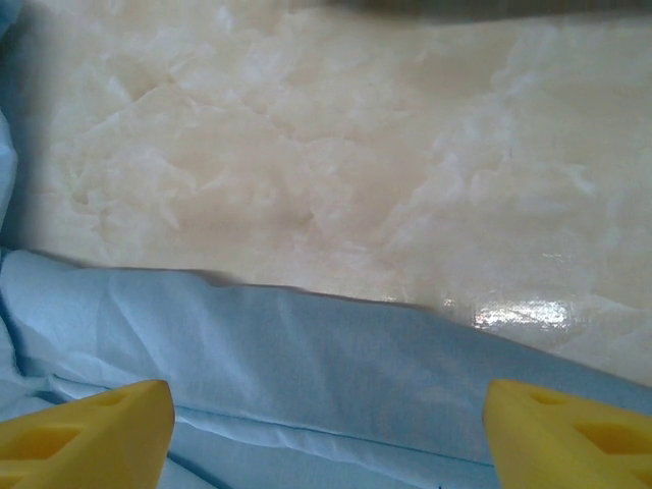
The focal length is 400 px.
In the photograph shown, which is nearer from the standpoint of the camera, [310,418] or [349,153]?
[310,418]

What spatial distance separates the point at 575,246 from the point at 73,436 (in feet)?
0.709

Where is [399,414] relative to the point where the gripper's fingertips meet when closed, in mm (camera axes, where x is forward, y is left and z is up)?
(96, -34, -43)

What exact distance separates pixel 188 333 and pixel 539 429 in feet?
0.593

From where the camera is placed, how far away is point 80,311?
0.228 meters

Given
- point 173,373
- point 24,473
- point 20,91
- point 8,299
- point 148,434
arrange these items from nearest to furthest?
point 24,473 → point 148,434 → point 173,373 → point 8,299 → point 20,91

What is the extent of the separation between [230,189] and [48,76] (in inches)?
6.45

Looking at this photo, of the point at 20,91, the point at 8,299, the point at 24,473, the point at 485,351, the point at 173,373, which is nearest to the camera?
the point at 24,473

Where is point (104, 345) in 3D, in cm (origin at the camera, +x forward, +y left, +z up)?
(22.4, 12.5, -5.5)

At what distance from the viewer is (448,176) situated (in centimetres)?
21.5

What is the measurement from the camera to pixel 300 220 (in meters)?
0.231

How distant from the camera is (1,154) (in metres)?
0.257

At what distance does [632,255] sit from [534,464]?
168 mm

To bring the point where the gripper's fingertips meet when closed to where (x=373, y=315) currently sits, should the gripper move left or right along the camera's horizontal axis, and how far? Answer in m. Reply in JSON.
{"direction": "right", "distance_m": 0.023}

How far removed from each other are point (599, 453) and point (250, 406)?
0.170m

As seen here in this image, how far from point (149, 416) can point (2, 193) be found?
0.257 meters

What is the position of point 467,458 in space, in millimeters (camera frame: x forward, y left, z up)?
(183, -65, -97)

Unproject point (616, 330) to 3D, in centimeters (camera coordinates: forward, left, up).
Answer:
(19.3, -14.2, -4.0)

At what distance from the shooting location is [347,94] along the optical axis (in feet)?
0.753

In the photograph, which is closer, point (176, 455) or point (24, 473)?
point (24, 473)

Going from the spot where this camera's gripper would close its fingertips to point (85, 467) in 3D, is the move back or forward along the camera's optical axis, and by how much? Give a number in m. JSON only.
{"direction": "back", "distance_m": 0.032}

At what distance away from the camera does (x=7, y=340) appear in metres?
0.239

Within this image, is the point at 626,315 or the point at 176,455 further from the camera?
the point at 176,455

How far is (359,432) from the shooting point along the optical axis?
7.59 inches

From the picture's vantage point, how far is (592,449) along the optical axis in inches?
2.42

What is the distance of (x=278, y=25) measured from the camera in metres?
0.241

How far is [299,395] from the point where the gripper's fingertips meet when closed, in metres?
0.112
